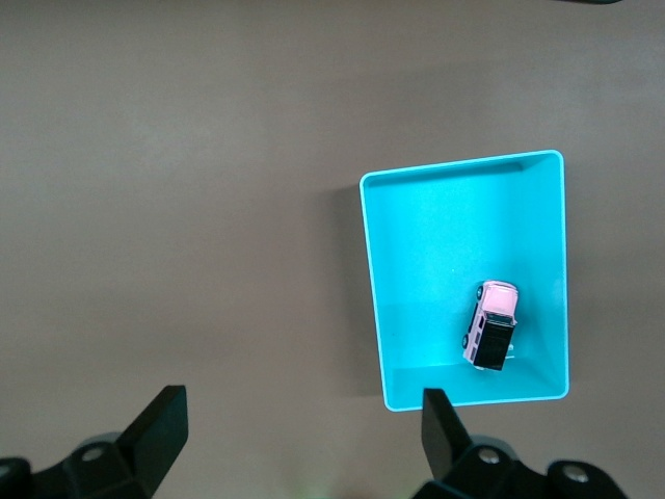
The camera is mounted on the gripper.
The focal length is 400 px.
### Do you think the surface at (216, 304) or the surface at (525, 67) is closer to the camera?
The surface at (525, 67)

